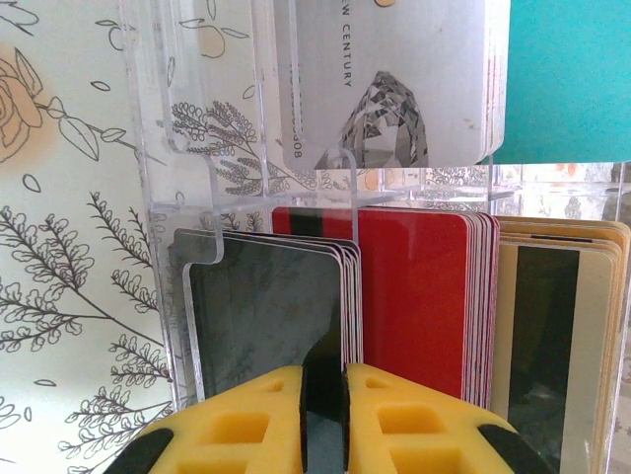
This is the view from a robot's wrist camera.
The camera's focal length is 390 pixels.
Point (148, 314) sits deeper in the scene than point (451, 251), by 1.2 in.
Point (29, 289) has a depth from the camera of 3.7 in.
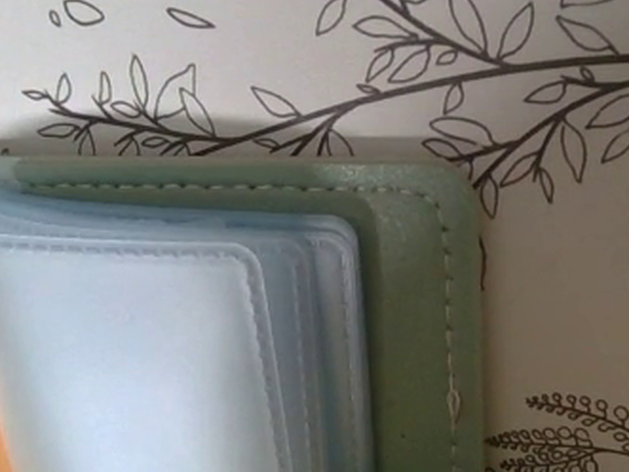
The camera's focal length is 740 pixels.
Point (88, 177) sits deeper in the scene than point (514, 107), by 0.9 in.
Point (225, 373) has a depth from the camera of 3.4 in.
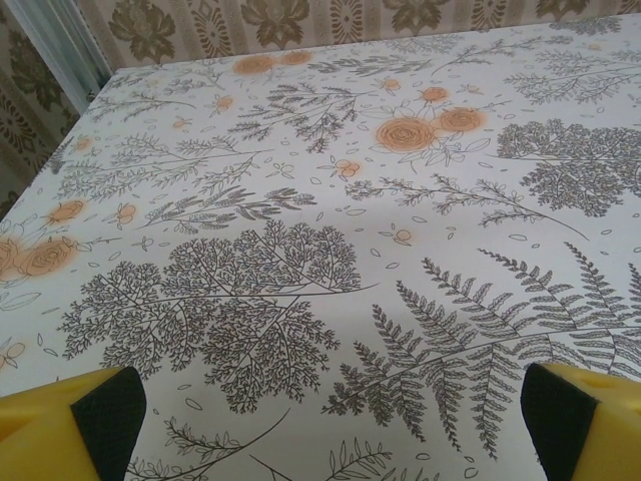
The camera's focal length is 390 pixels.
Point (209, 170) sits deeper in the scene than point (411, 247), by 2.5 in.
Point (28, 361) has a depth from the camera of 7.5 in.
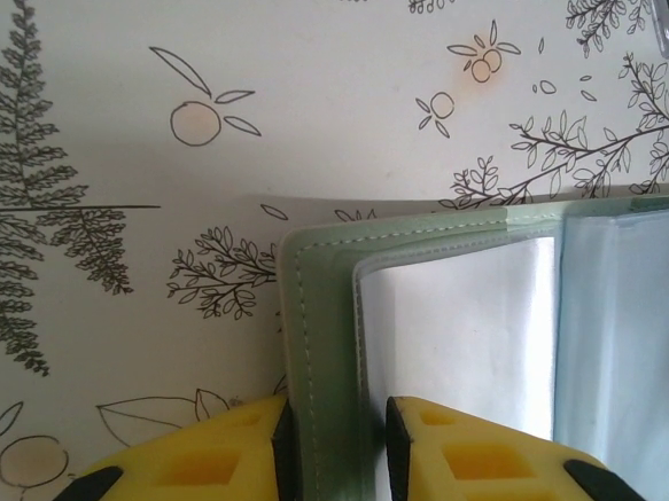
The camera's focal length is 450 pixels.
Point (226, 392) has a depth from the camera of 3.5 in.
